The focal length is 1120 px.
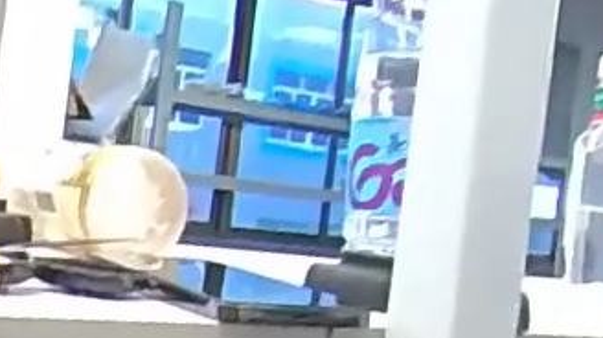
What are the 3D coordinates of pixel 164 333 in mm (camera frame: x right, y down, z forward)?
(-51, 62, 419)

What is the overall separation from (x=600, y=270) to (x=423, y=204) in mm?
489

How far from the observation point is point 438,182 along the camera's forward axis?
0.471m

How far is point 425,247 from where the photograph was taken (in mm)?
472

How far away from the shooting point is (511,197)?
1.521ft

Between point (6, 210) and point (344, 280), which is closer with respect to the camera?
point (344, 280)

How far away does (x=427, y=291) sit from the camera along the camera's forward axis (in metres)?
0.468

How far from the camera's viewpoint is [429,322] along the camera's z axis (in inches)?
18.25

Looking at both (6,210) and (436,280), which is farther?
(6,210)

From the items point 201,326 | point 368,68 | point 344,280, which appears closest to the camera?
point 201,326

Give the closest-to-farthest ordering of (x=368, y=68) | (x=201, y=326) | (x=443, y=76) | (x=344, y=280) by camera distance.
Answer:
(x=201, y=326) < (x=443, y=76) < (x=344, y=280) < (x=368, y=68)

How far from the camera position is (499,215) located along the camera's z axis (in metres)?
0.461

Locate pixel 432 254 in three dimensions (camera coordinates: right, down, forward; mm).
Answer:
(54, 35, 468)

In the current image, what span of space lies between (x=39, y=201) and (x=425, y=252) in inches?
10.49

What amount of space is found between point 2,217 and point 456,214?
306 mm

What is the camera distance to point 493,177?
0.457m

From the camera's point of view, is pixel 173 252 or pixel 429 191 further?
pixel 173 252

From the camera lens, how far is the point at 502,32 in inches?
18.07

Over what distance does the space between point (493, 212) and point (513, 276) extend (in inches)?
1.27

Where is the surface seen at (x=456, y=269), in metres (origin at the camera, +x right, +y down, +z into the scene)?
(0.062, 0.040, 0.457)

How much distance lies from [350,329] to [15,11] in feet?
1.476

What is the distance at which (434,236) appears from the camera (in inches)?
18.46

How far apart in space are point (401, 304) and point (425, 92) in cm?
9.0
